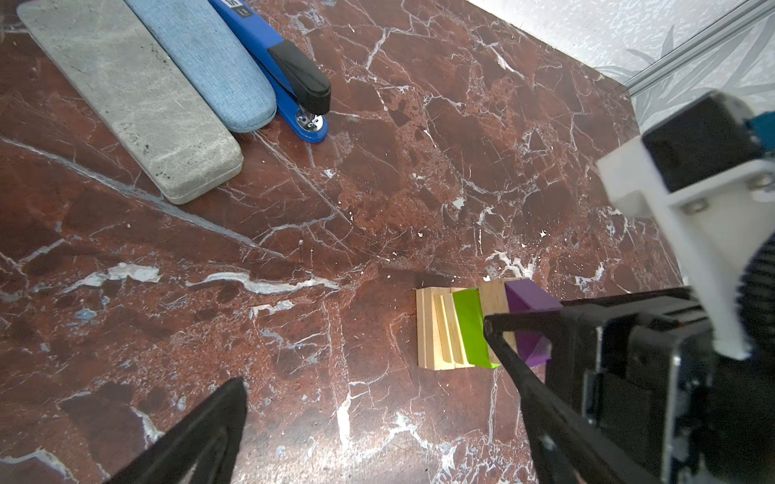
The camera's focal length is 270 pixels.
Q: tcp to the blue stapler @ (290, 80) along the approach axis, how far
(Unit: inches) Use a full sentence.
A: Looking down the gripper's axis, the fingertips are behind the blue stapler @ (290, 80) by 8.9 inches.
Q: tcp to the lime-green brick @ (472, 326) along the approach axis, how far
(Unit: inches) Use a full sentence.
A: Looking down the gripper's axis, the fingertips are behind the lime-green brick @ (472, 326) by 4.7 inches.
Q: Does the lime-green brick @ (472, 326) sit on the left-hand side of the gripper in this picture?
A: no
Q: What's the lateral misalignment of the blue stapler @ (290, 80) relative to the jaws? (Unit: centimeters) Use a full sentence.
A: For the fingers to line up with the blue stapler @ (290, 80), the hand should shift 8.4 centimeters left.
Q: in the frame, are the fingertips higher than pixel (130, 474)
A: Yes.
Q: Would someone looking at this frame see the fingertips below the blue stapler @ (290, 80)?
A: Yes.
